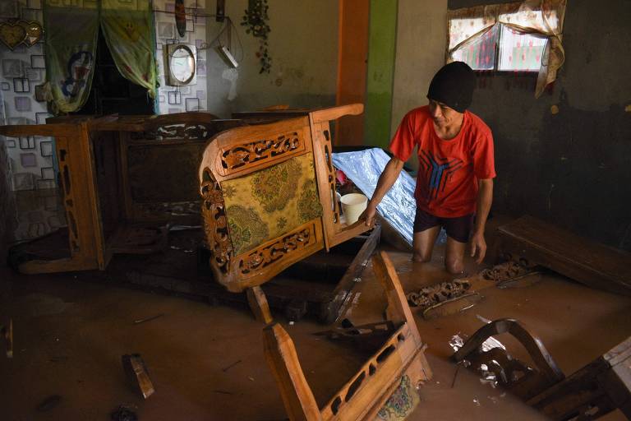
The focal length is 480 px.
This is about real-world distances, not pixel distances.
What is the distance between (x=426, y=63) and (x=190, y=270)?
4903 millimetres

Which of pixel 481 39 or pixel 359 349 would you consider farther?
pixel 481 39

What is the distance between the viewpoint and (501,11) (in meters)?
5.64

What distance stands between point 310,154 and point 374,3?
17.9 ft

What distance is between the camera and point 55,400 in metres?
2.39

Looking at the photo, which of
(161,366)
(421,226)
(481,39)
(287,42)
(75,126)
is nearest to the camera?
(161,366)

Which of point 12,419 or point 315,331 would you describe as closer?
point 12,419

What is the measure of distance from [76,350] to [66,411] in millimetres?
577

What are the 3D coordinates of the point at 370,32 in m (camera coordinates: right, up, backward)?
(0.92, 2.96, -8.04)

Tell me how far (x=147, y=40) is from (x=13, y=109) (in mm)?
2147

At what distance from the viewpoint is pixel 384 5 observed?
301 inches

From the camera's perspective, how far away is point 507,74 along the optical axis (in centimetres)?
574

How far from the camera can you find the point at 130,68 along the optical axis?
7395 millimetres

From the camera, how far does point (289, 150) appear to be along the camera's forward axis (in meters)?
3.26

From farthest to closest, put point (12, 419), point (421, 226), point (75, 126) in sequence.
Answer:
point (421, 226) > point (75, 126) > point (12, 419)

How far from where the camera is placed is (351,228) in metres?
3.78

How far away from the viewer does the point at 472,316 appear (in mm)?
3369

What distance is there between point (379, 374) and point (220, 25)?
23.9ft

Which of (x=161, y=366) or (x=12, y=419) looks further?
(x=161, y=366)

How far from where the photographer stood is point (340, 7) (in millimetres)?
8805

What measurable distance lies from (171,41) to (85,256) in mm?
5215

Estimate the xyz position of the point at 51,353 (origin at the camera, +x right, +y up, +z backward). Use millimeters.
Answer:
(-1538, -830, -2809)

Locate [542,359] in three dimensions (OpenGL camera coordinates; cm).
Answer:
(104, -68, -220)
